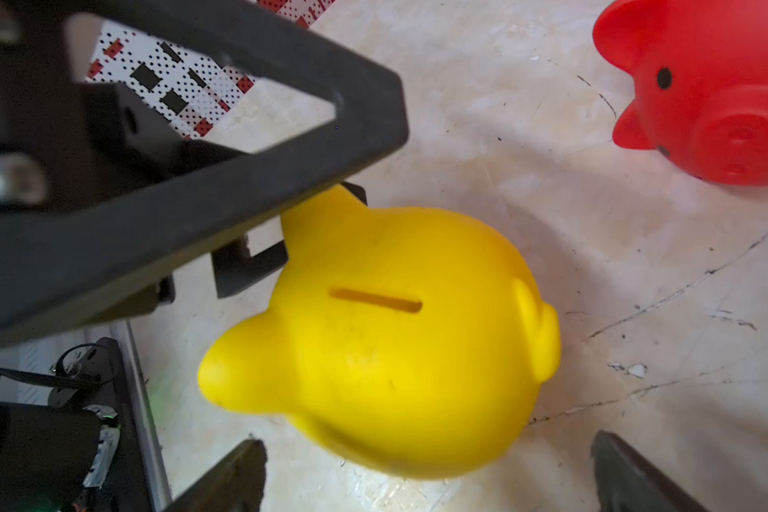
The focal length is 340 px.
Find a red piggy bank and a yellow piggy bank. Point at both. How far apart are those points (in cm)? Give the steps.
Red piggy bank: pixel (764, 65), depth: about 11.2 cm
Yellow piggy bank: pixel (400, 349), depth: about 8.7 cm
Offset across the image: about 14.6 cm
Depth offset = 11.2 - 8.7 = 2.5 cm
Straight-line distance = sqrt(offset across the image^2 + depth offset^2) = sqrt(14.6^2 + 2.5^2) = 14.8 cm
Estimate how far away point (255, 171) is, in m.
0.06
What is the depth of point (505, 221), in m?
0.21
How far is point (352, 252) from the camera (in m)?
0.10
